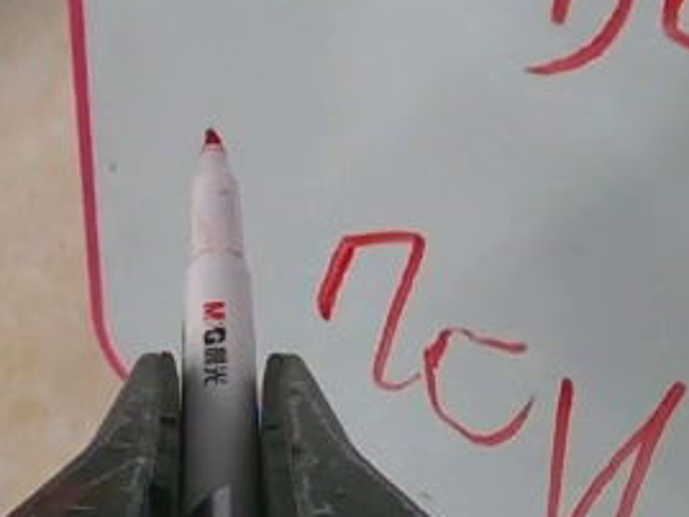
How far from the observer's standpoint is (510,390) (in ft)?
0.949

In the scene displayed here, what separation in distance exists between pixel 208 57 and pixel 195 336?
0.178 meters

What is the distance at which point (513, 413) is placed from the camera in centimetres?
29.2

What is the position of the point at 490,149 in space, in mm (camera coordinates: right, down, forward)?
(33, -25, 259)

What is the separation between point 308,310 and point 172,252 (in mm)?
60

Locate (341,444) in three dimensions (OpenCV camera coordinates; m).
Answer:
(0.000, 0.018, 0.109)

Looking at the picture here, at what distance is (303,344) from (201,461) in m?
0.231

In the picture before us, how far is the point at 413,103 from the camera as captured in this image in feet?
0.879

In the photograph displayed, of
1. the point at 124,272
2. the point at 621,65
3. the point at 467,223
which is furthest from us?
the point at 124,272

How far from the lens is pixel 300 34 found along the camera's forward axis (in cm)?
28.2

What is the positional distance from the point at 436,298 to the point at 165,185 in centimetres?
10.4

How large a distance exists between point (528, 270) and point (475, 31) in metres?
0.058

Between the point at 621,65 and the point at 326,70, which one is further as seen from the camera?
the point at 326,70

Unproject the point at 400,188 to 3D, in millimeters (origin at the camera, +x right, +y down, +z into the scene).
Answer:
(14, -18, 283)

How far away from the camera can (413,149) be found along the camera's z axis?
275 mm

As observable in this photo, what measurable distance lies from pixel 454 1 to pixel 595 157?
46 mm

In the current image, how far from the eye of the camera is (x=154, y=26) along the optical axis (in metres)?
0.318

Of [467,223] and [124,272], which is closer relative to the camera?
[467,223]

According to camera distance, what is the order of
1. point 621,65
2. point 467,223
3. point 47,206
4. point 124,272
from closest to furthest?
point 621,65
point 467,223
point 124,272
point 47,206

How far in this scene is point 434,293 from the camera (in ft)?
0.957

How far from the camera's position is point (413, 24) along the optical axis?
10.14 inches

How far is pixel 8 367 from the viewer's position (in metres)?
0.481
